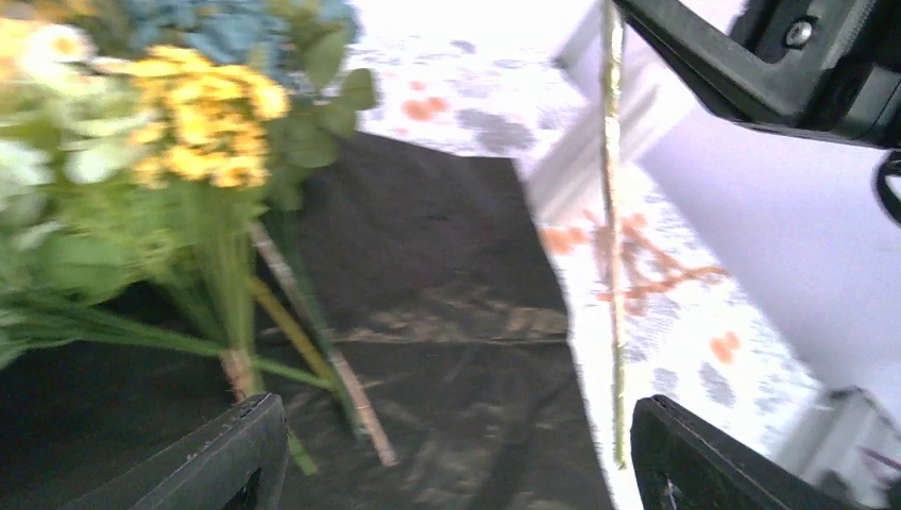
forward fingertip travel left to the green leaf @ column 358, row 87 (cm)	35.8
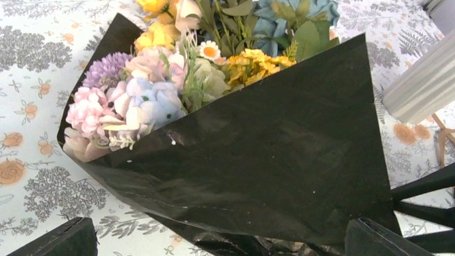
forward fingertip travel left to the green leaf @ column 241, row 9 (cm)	27.6
